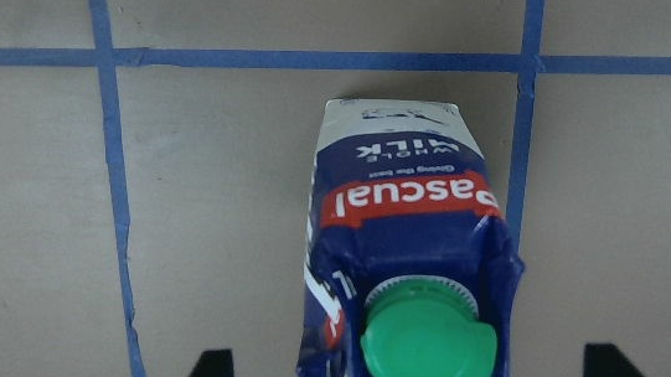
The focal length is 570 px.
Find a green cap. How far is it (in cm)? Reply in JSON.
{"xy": [427, 346], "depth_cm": 15.0}
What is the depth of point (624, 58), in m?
0.318
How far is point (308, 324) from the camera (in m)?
0.224
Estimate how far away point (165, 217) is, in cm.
35.2
